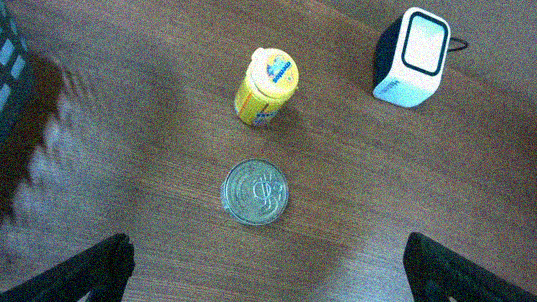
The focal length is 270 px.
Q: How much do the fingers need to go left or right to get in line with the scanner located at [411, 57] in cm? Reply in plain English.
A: Seen from the wrist camera, the scanner located at [411, 57] is offset from the fingertips by 20.9cm to the right.
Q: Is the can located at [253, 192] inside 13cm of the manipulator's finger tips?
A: No.
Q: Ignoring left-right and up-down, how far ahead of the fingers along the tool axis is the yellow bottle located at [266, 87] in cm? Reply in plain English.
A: Depth-wise, along the approach, the yellow bottle located at [266, 87] lies in front of the fingers by 20.5cm.
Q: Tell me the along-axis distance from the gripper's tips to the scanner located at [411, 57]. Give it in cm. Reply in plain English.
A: The approach depth from the fingertips to the scanner located at [411, 57] is about 34.6cm.
